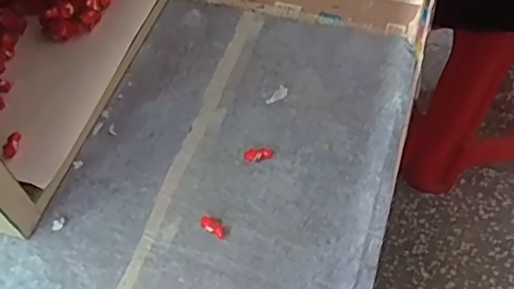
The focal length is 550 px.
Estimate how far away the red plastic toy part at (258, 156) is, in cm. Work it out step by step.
Opposite edges: (243, 156), (274, 153)
Real size ≈ 2.2 cm
Size in pixels = √((274 − 243)² + (156 − 153)²) = 31 px
Depth = focal length × real size / size in pixels = 550 × 2.2 / 31 = 39.0 cm
